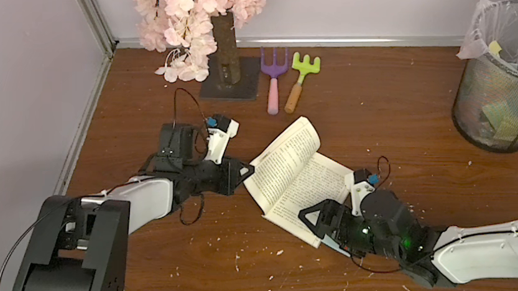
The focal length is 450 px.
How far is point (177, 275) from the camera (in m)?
0.852
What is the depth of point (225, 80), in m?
1.130
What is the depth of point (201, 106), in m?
1.122
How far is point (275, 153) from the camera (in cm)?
93.5
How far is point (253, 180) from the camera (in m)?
0.920
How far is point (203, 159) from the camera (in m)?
0.839
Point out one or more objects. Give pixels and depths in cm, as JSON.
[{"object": "green garden rake toy", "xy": [303, 66], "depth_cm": 118.4}, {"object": "purple garden fork toy", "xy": [273, 71], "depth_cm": 116.9}, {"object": "dark square tree base", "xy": [246, 87], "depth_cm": 114.6}]
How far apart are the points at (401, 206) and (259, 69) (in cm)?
59.3
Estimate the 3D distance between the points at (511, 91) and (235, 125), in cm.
52.0
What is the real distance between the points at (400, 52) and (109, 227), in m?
0.891
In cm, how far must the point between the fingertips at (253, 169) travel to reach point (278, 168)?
5.2
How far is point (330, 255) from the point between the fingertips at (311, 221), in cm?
7.8
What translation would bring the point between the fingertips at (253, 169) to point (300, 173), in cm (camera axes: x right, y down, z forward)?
9.8, 1.7, 3.8
